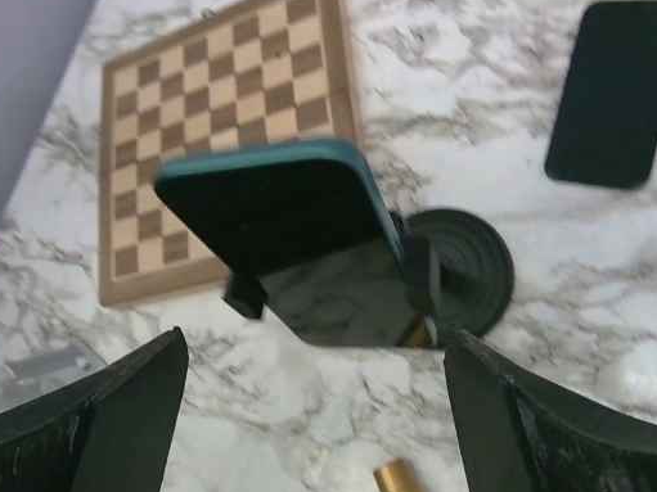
Question: Which direction in the picture, right or left, would the phone @ (628, 48) travel if it were pushed directly toward the gripper?
Answer: Left.

Question: Where, left or right, would the phone @ (628, 48) be in a left-right mirrored copy of the picture?
Answer: Left.

